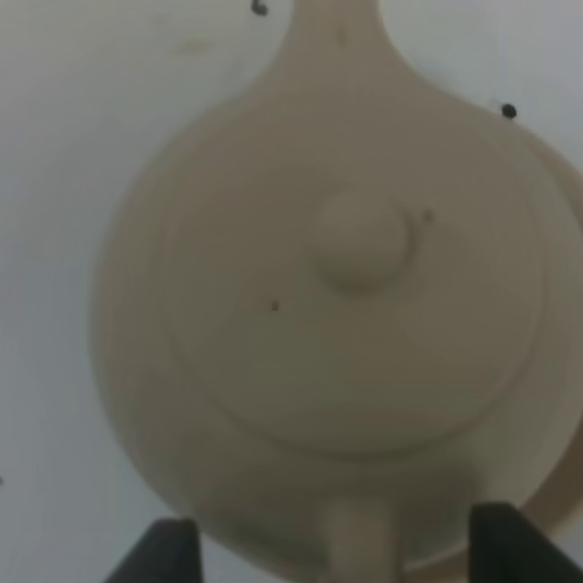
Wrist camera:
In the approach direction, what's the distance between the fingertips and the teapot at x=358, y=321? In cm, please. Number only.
5.2

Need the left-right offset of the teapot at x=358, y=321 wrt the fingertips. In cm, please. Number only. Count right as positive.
1.1

